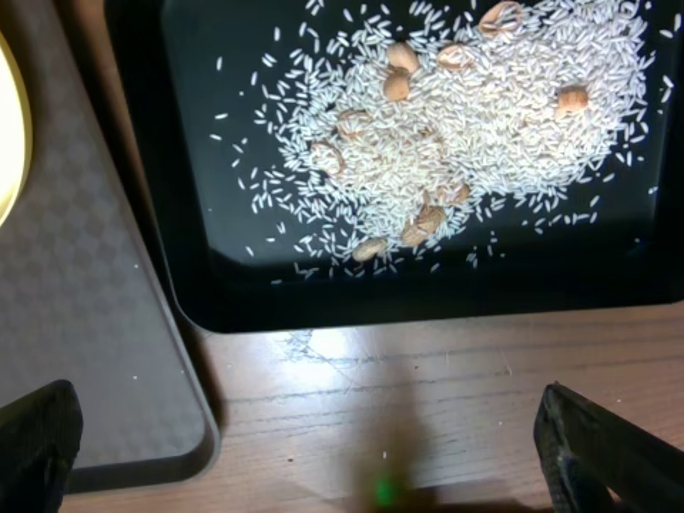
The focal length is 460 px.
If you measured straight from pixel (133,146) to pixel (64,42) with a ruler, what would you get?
6.1 cm.
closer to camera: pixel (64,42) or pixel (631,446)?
Pixel (631,446).
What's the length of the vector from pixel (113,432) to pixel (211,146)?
23.2 cm.
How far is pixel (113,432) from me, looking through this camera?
33.2 cm.
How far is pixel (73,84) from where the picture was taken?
24.0 cm.
